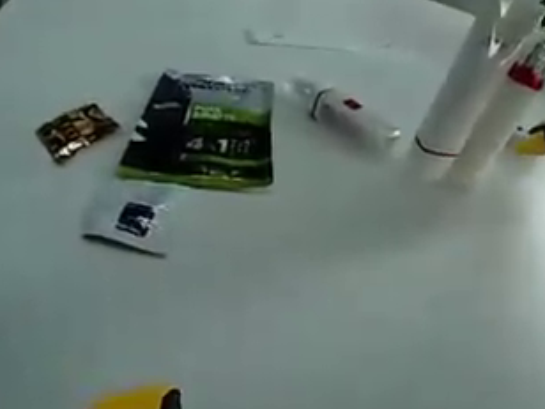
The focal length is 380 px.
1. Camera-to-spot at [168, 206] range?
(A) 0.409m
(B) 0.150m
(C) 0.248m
C
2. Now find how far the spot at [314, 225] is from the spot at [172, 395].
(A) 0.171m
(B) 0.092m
A
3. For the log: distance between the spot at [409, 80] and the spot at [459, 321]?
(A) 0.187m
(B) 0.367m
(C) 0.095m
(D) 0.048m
B
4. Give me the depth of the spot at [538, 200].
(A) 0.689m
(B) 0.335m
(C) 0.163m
B
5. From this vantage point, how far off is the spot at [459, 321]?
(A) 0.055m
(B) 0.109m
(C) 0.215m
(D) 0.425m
C
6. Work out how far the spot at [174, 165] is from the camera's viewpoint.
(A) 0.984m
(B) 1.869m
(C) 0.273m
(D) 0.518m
C
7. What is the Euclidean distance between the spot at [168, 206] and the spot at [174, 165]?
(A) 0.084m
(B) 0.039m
B
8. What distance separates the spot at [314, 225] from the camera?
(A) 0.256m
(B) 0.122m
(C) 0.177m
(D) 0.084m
A
